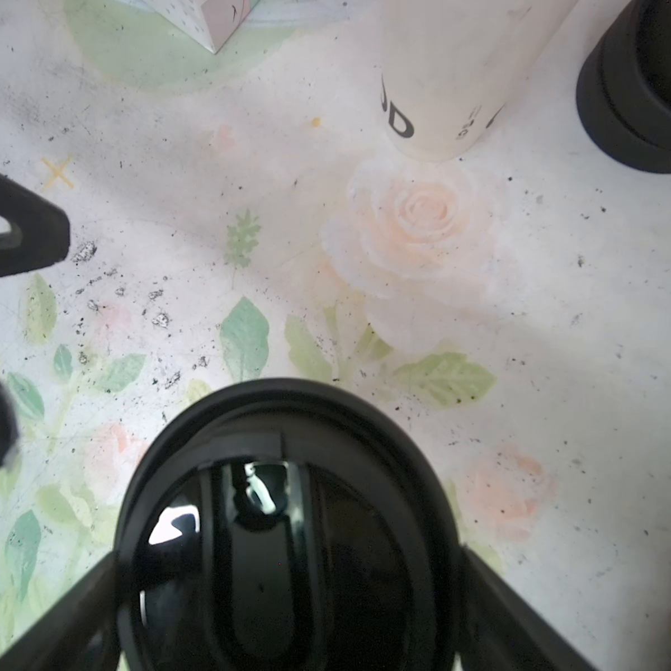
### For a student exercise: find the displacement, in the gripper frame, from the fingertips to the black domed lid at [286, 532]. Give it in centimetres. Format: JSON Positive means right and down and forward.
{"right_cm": -0.1, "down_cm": -1.7, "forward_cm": -0.5}

